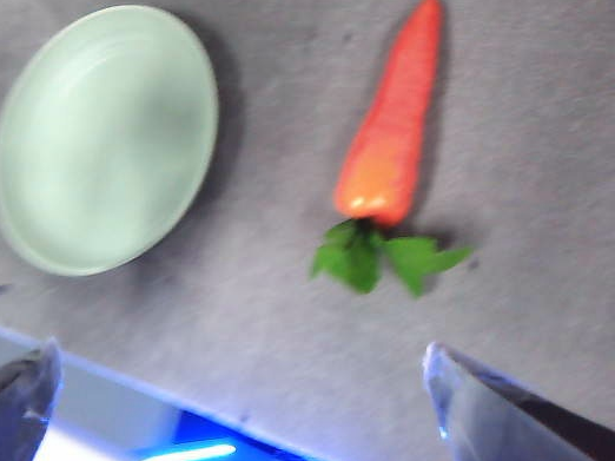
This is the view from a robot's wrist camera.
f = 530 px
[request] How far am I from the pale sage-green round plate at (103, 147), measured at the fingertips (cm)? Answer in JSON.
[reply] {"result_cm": 32.1}
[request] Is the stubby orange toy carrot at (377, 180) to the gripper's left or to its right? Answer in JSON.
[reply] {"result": "right"}
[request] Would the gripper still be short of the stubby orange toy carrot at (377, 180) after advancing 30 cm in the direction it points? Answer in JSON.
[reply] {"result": false}
